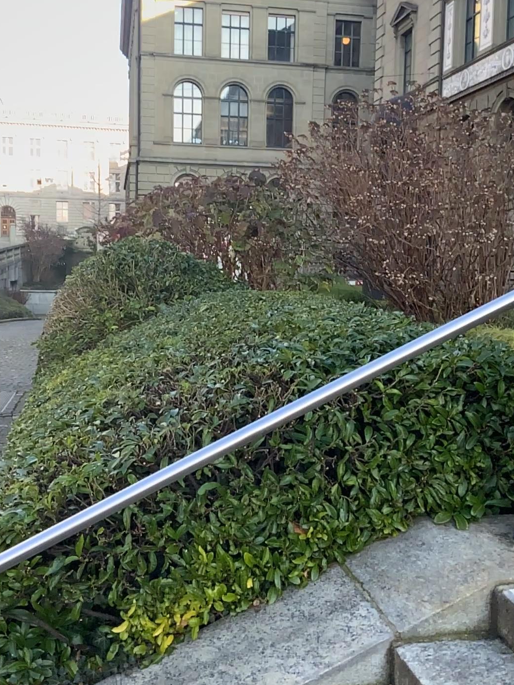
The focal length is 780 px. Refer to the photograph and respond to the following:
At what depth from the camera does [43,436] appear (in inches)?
146

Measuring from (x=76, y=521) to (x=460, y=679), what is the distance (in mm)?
1111

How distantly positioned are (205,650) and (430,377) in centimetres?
131

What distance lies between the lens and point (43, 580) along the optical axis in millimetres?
2923

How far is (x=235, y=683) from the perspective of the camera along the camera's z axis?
8.20ft

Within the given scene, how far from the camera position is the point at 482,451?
10.4 feet

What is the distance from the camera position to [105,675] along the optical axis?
2.94 metres

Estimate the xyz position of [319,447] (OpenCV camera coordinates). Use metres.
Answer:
(0.24, 0.40, 2.96)

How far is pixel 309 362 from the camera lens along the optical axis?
11.3 ft

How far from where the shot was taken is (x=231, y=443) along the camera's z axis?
2.45 meters

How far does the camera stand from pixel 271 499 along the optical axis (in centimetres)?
290

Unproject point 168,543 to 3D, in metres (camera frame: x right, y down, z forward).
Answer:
(-0.33, 0.74, 2.91)

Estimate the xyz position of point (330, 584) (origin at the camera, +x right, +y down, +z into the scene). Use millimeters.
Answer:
(263, 859, 2811)

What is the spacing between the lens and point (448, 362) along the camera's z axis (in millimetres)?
3137

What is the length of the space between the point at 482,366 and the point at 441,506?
0.58 metres

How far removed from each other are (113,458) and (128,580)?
20.0 inches
